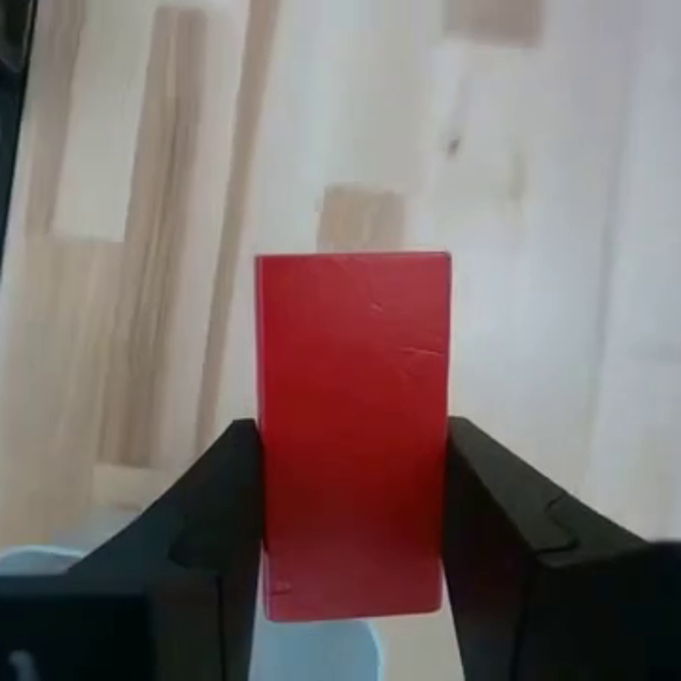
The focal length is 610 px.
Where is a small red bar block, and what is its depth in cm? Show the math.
Position in the image: (352, 311)
Endpoints: (352, 256), (352, 617)
Size in the image = 617 - 256 = 361 px
Actual size ≈ 5.7 cm
Distance from the camera = focal length * actual size / size in the image = 610 * 5.7 / 361 = 9.6 cm
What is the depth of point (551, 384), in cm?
26.1
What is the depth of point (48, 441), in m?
0.266
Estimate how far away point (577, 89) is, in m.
0.256
